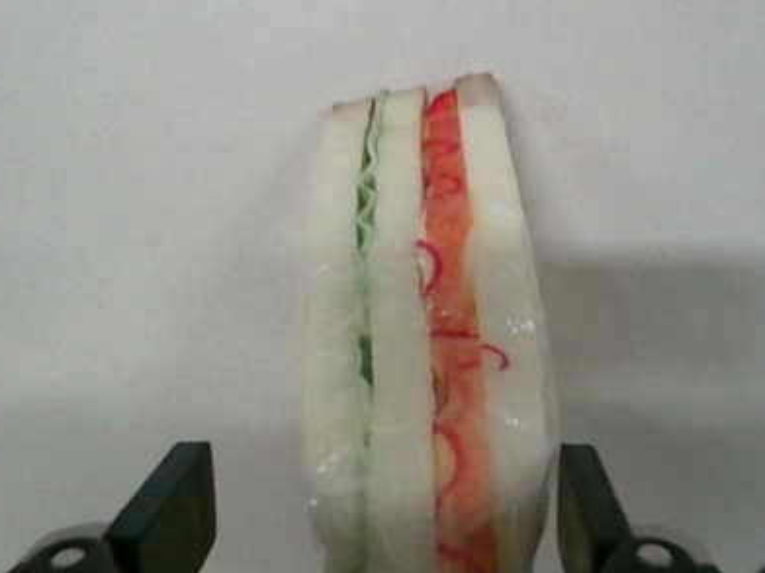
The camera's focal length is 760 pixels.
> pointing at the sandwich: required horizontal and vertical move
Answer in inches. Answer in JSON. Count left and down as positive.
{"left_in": -0.3, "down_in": -0.9}
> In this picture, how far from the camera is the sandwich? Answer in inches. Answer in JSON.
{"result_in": 6.1}
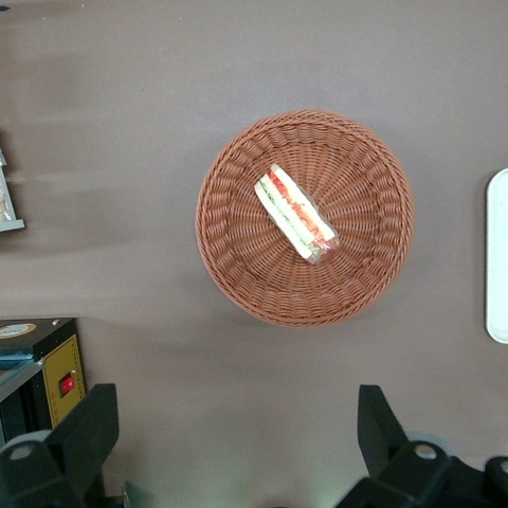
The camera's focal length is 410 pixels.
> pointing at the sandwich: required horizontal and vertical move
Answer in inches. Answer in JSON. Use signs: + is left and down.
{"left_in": -1.7, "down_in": -1.9}
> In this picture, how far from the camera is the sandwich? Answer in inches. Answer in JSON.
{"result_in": 20.1}
